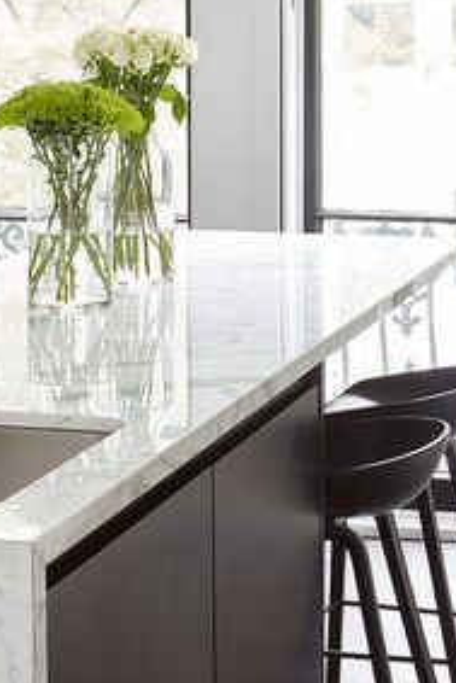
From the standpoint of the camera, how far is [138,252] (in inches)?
144

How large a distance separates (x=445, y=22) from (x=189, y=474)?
3571mm

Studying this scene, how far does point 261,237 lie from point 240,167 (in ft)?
3.47

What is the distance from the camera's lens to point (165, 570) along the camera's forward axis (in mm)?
2260

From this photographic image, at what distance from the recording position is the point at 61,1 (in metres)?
5.93

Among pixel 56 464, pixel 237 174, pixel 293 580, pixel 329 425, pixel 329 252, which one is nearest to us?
pixel 56 464

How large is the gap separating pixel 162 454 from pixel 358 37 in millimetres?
3836

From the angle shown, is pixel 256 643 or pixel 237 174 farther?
pixel 237 174

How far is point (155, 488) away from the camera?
226 cm

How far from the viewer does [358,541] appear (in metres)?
3.15

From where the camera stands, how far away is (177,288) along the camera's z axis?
366 cm

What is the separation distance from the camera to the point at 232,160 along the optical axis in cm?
573

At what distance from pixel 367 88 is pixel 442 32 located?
28cm

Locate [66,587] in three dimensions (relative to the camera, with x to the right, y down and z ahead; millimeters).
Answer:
(-163, 248, 1912)

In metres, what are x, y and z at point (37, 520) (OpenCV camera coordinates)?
(-0.18, 0.17, 1.82)

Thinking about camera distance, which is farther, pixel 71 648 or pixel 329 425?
pixel 329 425

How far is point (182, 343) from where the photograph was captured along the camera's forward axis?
292cm

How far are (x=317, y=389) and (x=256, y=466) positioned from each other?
0.41 m

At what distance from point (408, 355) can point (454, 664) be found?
2210 mm

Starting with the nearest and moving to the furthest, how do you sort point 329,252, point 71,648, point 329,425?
1. point 71,648
2. point 329,425
3. point 329,252

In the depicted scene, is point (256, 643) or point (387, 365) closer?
point (256, 643)

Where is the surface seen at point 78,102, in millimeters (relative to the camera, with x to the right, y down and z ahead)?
(-250, -399, 3138)

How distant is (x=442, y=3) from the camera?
5688 mm
